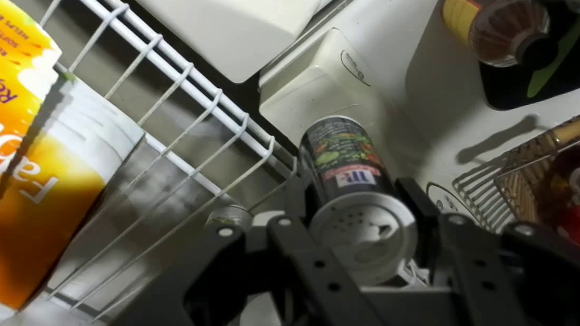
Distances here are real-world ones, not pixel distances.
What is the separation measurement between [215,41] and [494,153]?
464 millimetres

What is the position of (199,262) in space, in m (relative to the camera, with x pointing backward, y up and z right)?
(-0.104, -0.027, -0.024)

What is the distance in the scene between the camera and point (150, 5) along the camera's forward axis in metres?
0.38

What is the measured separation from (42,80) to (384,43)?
0.44 meters

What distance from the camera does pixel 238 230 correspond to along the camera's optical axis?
120mm

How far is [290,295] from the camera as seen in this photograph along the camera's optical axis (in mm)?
105

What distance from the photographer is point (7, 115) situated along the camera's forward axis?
0.515ft

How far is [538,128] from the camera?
58.7 cm

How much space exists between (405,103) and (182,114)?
1.308ft

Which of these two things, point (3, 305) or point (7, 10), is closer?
point (3, 305)

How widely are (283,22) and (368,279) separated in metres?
0.34

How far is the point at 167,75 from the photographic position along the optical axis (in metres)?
0.23

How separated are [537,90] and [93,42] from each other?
1.804ft

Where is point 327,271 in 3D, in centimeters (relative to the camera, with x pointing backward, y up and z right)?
(-9.5, -2.6, 0.9)

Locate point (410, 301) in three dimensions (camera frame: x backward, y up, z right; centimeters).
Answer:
(-9.4, -3.3, 2.9)

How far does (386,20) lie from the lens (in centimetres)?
50.2

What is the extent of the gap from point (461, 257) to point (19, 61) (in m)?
0.19

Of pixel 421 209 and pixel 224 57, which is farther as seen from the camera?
pixel 224 57

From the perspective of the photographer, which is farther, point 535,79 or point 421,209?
point 535,79

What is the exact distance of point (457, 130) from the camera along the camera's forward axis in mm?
595

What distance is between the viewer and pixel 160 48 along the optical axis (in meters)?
0.24

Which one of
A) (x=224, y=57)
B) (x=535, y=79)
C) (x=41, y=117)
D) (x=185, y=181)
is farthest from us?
(x=535, y=79)

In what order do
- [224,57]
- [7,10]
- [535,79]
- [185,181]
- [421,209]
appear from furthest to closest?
[535,79], [224,57], [185,181], [7,10], [421,209]
